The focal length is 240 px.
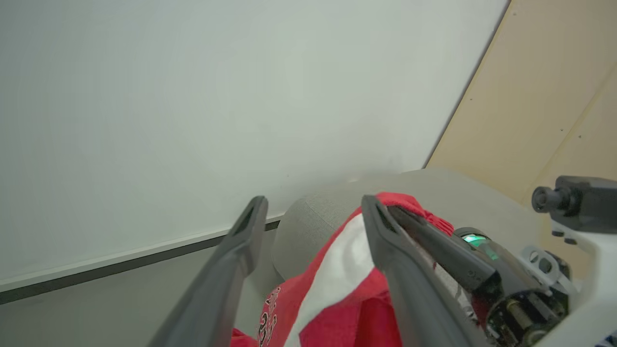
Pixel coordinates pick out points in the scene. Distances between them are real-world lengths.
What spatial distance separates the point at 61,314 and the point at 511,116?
1971 mm

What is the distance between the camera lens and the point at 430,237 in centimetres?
17.3

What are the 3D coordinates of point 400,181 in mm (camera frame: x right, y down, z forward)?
(323, -9, 821)

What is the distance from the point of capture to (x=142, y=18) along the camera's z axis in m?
0.417

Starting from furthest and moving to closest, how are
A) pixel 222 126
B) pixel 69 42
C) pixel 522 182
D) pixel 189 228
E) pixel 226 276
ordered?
pixel 522 182 → pixel 189 228 → pixel 222 126 → pixel 69 42 → pixel 226 276

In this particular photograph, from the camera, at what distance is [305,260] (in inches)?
22.29

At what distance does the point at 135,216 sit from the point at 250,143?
355mm

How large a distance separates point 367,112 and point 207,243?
78.9cm

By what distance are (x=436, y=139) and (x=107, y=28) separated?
1752 millimetres

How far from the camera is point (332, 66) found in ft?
2.450

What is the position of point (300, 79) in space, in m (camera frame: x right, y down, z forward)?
(-0.024, -0.312, 0.698)

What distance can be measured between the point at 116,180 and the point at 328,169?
717mm

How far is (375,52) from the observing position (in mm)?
830

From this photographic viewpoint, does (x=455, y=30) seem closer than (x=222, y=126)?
No

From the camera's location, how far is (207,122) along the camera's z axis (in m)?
0.591

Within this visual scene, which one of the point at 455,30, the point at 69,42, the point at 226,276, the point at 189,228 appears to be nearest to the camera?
the point at 226,276

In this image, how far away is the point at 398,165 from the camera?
1.435 meters

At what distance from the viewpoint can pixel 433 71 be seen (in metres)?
1.136

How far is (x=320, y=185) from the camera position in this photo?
102.9 cm

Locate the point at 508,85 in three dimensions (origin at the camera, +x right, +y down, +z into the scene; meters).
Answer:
(1.092, -0.540, 1.232)

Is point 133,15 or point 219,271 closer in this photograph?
point 219,271

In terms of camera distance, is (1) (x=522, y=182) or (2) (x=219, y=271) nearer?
(2) (x=219, y=271)

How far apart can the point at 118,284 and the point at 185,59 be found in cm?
60.7
